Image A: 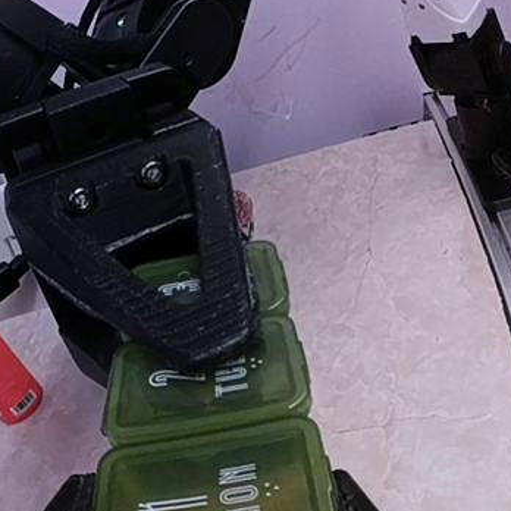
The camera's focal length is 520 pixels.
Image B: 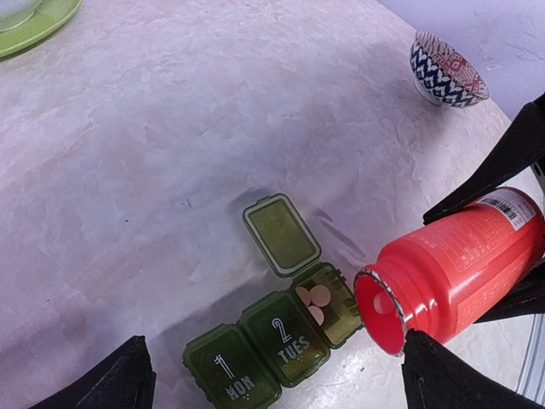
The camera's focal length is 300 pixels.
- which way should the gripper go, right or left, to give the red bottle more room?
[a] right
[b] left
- [b]
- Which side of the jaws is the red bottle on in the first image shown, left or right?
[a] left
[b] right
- [a]
